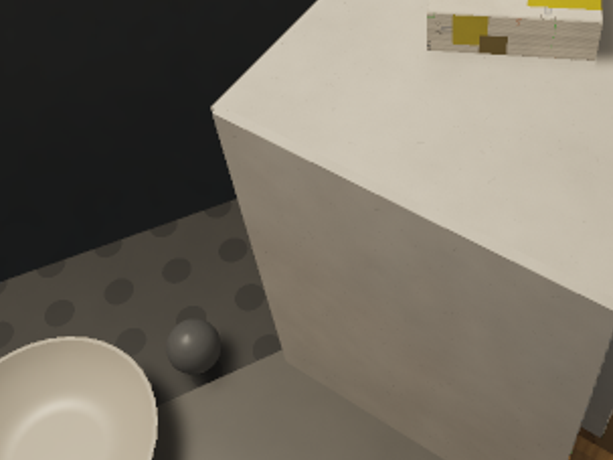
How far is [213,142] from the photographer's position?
1.138m

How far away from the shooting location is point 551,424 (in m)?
0.475

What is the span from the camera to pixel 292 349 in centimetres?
65.8

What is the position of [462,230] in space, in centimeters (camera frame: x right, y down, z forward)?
(7.2, 0.0, 38.5)

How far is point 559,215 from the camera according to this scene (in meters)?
0.384

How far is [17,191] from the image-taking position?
3.568 feet

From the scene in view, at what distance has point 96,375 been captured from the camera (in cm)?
68.7

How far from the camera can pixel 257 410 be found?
67.1 centimetres

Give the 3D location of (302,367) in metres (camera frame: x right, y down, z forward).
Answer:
(-0.002, 0.107, 0.676)

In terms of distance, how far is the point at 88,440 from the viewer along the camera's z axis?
2.198 ft

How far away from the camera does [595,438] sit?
0.612 m
